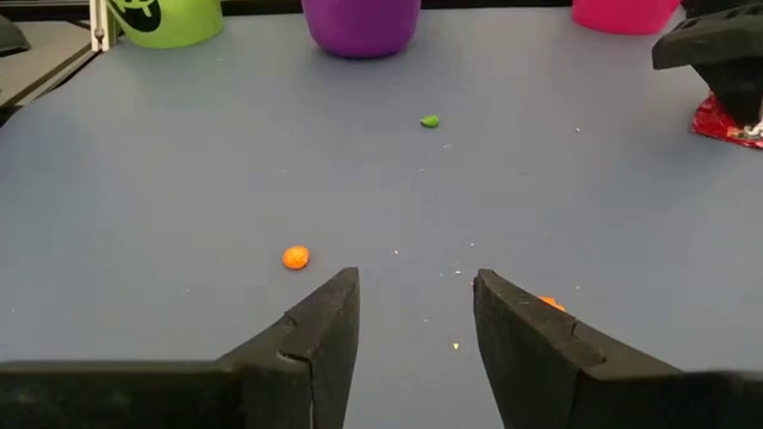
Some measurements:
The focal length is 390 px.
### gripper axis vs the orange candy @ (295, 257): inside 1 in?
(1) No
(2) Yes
(1) No

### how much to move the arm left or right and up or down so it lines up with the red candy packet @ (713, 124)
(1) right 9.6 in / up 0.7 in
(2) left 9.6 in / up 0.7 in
(1) right 9.6 in / up 0.7 in

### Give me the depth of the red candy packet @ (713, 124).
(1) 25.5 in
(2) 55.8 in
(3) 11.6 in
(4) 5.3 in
(3) 11.6 in

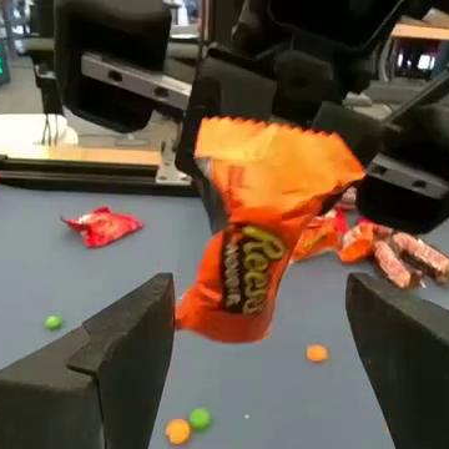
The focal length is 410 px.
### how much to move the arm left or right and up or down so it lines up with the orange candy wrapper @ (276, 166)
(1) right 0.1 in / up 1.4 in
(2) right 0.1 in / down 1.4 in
(1) right 0.1 in / up 1.4 in

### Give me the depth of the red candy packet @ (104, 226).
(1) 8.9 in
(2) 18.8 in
(2) 18.8 in

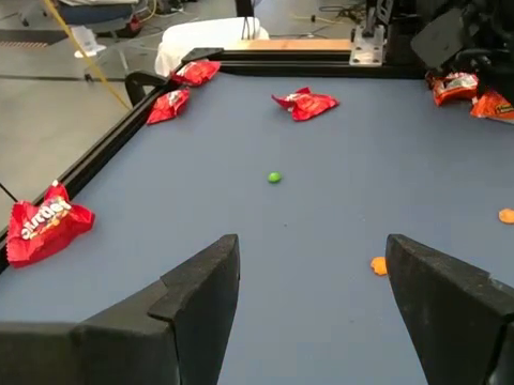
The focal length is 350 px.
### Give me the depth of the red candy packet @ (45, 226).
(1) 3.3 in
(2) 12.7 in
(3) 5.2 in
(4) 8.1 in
(2) 12.7 in

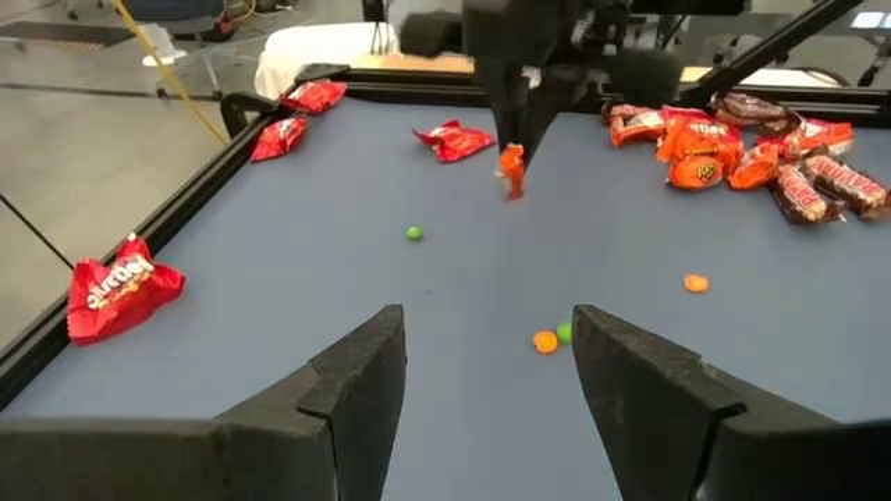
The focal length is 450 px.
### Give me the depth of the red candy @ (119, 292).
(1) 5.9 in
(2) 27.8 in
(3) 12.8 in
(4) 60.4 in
(3) 12.8 in

